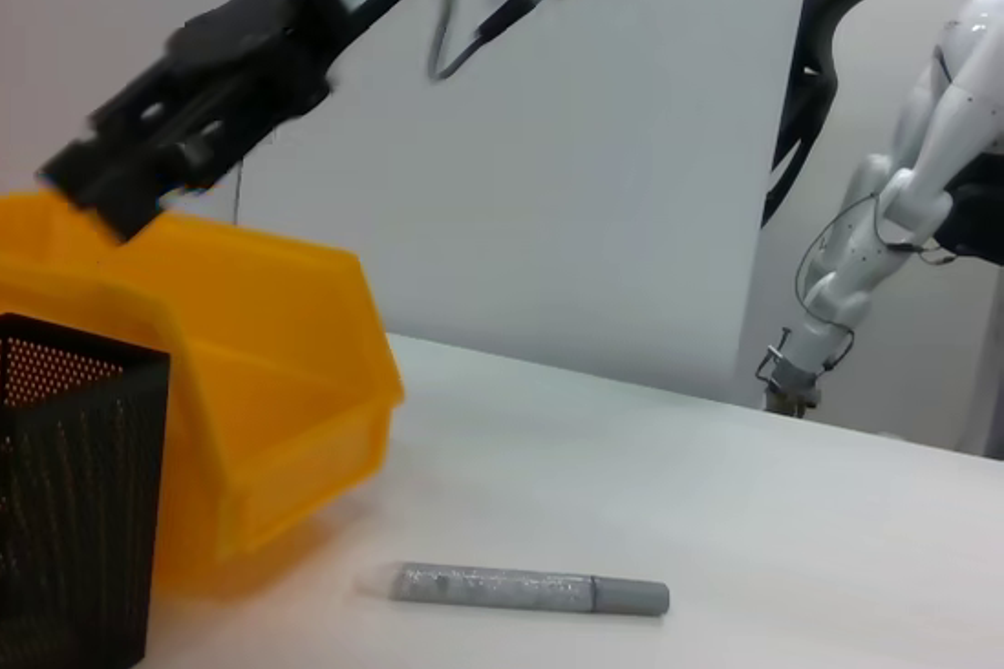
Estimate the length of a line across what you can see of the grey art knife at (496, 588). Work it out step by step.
Real size ≈ 12.6 cm
Endpoints: (361, 579), (667, 600)
Size in pixels = √((667 − 361)² + (600 − 579)²) = 307 px
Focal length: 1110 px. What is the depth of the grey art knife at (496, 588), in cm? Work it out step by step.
Depth = focal length × real size / size in pixels = 1110 × 12.6 / 307 = 45.6 cm
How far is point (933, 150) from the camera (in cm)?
176.3
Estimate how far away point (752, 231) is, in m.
0.801
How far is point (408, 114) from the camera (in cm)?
85.4
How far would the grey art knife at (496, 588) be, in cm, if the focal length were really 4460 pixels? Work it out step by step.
Depth = focal length × real size / size in pixels = 4460 × 12.6 / 307 = 183.0 cm
